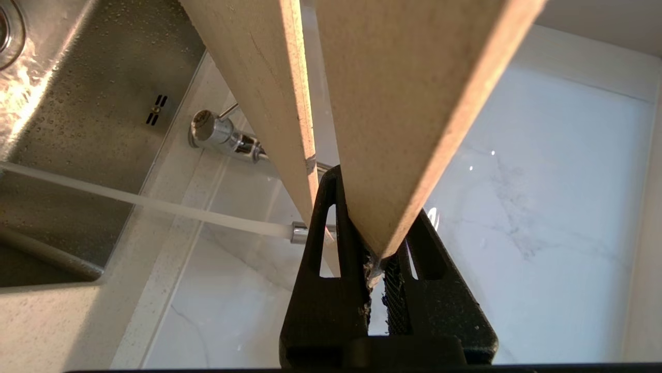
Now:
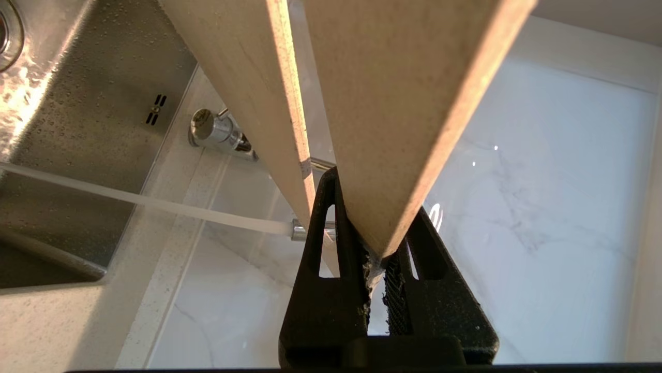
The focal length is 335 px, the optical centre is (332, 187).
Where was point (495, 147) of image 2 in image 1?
[492, 152]
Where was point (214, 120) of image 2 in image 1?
[215, 122]
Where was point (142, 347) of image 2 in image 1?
[138, 349]
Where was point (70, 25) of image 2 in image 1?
[72, 24]
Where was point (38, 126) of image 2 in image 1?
[37, 124]
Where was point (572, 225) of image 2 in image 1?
[569, 231]
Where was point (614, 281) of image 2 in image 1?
[609, 288]
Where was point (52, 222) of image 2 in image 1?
[49, 221]
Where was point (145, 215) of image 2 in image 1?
[143, 216]
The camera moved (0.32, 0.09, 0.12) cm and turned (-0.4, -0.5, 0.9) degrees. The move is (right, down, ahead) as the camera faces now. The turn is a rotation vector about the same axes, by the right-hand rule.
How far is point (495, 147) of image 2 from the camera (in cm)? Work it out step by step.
In image 1: (492, 152)
Lens distortion: small
Corrected for the turn = (492, 152) rotated by (0.4, 0.5, -0.9) degrees = (495, 147)
Parallax in x = 495 − 495 = 0 px, too small to triangulate
Depth ≈ 57.7 cm
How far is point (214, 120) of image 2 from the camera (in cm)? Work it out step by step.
In image 1: (215, 122)
Lens distortion: small
Corrected for the turn = (215, 122) rotated by (0.4, 0.5, -0.9) degrees = (217, 122)
Parallax in x = 217 − 214 = 3 px, too small to triangulate
Depth ≈ 47.6 cm
